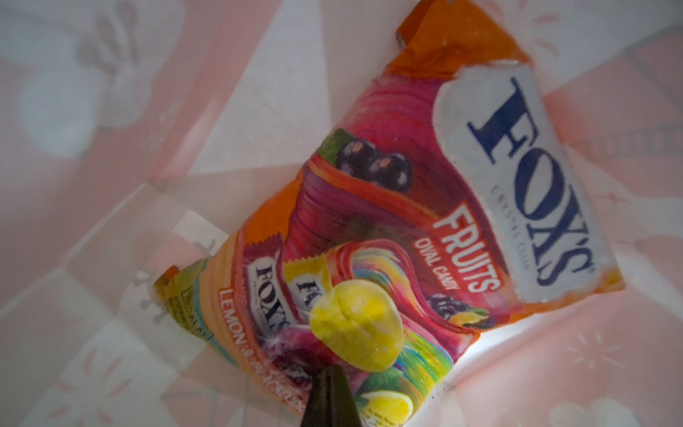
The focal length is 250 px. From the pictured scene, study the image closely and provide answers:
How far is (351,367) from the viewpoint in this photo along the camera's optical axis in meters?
0.10

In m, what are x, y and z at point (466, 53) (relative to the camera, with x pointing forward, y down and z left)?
(0.084, -0.046, -0.039)

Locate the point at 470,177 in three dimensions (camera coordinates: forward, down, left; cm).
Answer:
(7.9, -1.0, -3.9)

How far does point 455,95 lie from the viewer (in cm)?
7.9

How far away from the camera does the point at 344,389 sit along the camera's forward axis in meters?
0.08

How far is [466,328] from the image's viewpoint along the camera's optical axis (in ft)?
0.32

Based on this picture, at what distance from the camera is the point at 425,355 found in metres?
0.10

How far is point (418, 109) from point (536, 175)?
0.04 metres

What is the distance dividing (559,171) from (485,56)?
40 mm

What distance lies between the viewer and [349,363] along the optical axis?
9.7cm

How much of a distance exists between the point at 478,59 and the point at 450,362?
10.4 cm

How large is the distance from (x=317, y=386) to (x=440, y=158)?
7.8 centimetres

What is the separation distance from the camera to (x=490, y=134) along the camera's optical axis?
7.9 cm

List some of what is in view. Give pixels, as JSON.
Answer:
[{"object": "orange candy packet", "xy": [405, 202]}]

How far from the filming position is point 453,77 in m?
0.08
